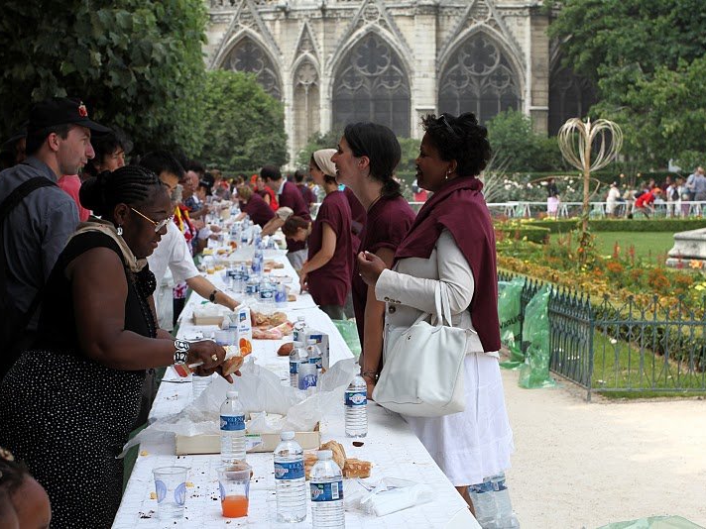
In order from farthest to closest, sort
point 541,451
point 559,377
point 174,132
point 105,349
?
point 174,132
point 559,377
point 541,451
point 105,349

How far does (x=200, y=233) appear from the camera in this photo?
11845mm

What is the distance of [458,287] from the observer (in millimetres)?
3675

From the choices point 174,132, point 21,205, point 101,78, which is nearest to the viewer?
point 21,205

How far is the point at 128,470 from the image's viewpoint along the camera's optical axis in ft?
18.5

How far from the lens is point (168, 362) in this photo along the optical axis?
3264mm

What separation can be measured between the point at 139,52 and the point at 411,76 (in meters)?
34.3

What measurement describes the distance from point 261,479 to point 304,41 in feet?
138

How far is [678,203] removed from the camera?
106ft

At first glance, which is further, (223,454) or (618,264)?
(618,264)

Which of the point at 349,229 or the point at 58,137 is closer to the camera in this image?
the point at 58,137

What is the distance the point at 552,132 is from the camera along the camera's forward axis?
44.5m

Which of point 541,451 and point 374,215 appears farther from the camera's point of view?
point 541,451

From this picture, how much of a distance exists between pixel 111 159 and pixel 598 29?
3630 cm

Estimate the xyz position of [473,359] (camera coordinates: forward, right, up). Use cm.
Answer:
(379, 41, -32)

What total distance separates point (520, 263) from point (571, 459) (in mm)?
8814

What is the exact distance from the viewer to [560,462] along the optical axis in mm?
6600

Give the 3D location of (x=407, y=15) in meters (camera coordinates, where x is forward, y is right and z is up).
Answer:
(44.00, 2.12, 9.81)

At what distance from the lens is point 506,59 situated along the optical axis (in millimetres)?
43933

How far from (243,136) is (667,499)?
33713 mm

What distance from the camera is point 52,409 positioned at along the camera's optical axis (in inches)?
126

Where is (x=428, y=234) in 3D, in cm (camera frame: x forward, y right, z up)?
(375, 25, 10)

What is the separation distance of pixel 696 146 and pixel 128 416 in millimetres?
33338
